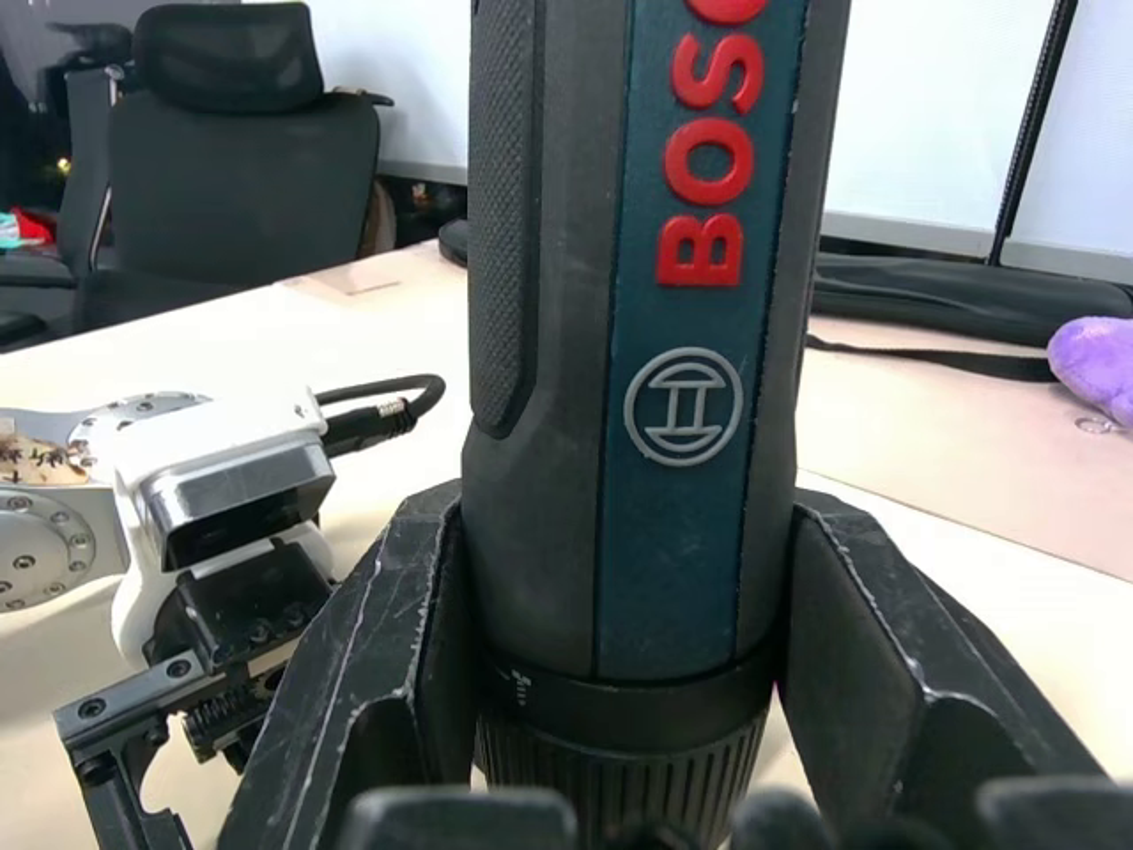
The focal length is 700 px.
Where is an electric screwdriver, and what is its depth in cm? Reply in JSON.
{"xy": [650, 140], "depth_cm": 6.0}
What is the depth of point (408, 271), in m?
0.76
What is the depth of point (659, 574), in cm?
6.9
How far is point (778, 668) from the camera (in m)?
0.08
